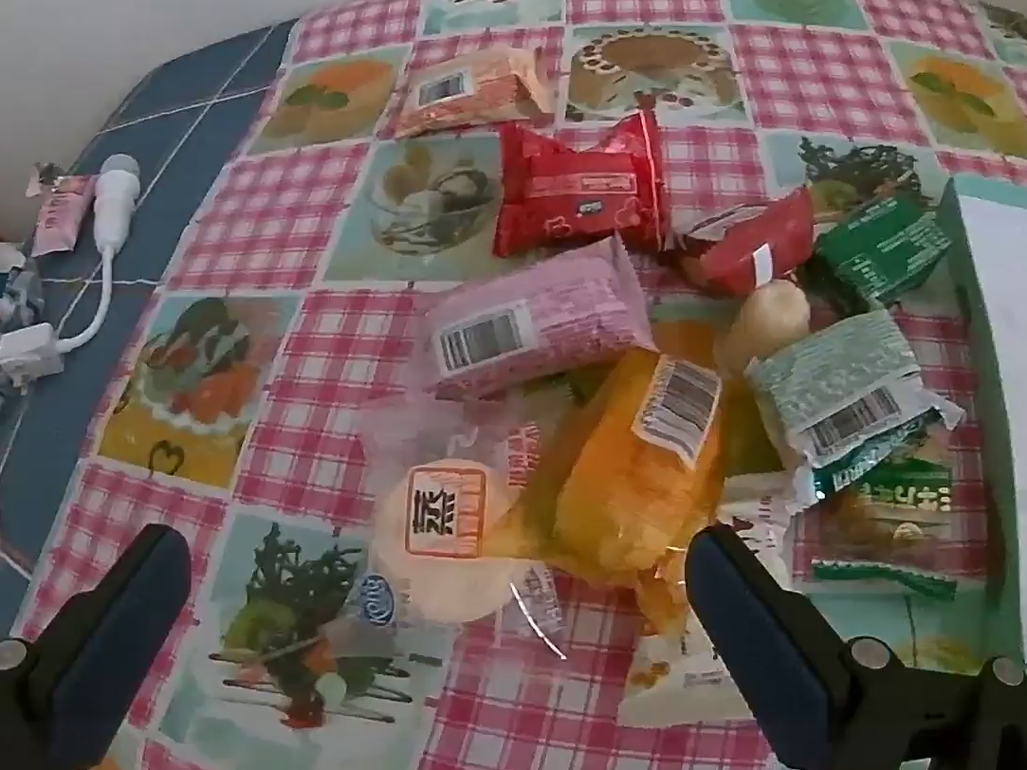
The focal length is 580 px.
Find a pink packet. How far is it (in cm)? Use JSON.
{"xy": [533, 328], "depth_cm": 22.1}
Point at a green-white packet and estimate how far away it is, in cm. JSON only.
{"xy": [841, 394], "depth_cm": 15.8}
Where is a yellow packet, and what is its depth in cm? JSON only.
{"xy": [638, 459], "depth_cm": 16.1}
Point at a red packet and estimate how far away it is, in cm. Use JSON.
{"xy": [581, 184], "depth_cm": 25.1}
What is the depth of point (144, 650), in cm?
7.9
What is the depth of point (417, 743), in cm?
18.0
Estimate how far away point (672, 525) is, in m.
0.157
